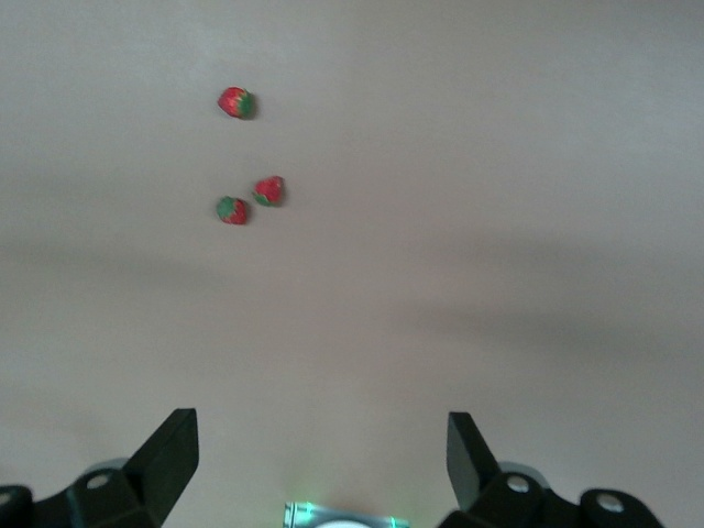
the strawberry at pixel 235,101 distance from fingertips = 15.4 in
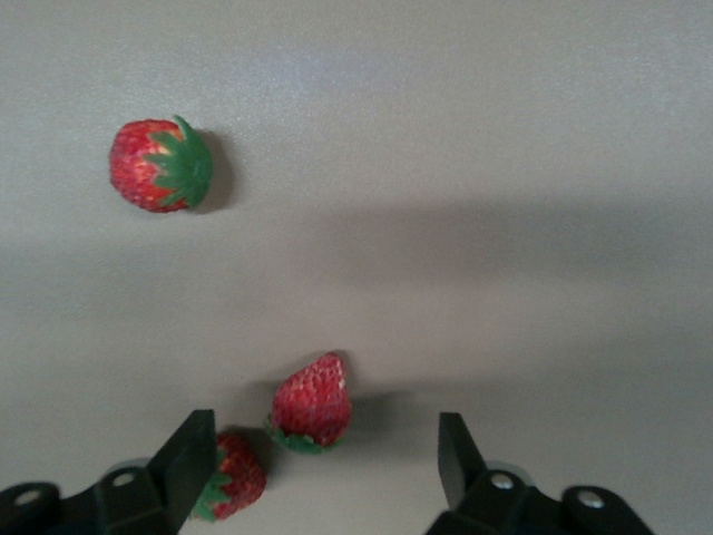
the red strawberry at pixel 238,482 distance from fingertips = 1.7 in
